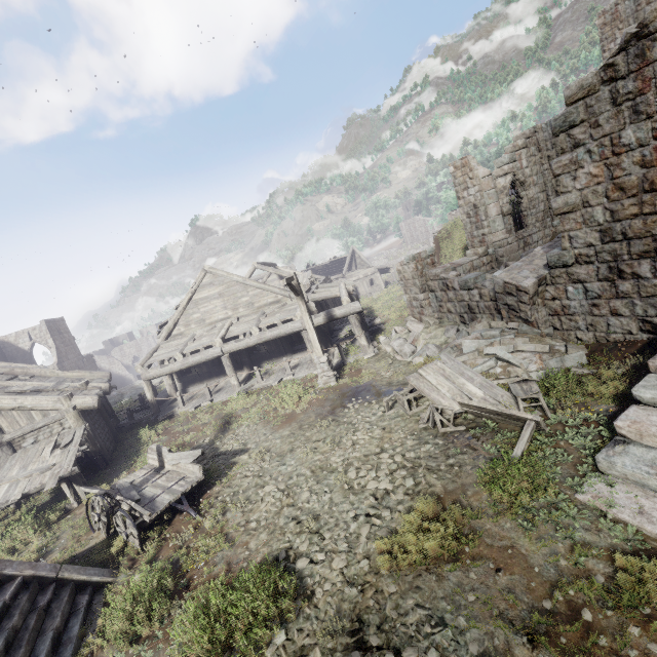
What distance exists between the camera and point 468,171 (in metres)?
15.4

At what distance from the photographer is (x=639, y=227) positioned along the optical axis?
24.2 feet

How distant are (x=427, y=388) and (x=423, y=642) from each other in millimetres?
5771

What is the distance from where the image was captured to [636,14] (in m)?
19.4

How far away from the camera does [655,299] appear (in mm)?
7621

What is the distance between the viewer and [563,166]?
322 inches

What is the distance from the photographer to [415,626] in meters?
4.32

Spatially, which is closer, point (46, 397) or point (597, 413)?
point (597, 413)

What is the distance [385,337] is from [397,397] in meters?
6.96

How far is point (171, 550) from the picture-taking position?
699cm

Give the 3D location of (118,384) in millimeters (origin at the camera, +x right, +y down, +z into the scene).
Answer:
(-35867, 9559, 56125)

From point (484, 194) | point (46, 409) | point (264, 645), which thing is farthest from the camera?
point (484, 194)

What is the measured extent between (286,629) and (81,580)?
16.1ft

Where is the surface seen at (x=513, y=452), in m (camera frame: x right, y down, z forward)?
(3.69, 2.46, 6.54)

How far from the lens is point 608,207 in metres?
7.73

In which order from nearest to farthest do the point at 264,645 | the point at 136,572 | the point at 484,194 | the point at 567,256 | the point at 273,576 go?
the point at 264,645, the point at 273,576, the point at 136,572, the point at 567,256, the point at 484,194

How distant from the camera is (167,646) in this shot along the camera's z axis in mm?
5207

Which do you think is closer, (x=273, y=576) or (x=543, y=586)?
(x=543, y=586)

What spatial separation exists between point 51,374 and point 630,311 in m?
23.0

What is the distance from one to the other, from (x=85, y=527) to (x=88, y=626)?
12.7 feet

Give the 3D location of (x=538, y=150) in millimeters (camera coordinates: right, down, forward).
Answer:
(11064, -9387, 17312)

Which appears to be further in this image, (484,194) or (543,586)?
(484,194)

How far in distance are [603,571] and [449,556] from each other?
1.92m
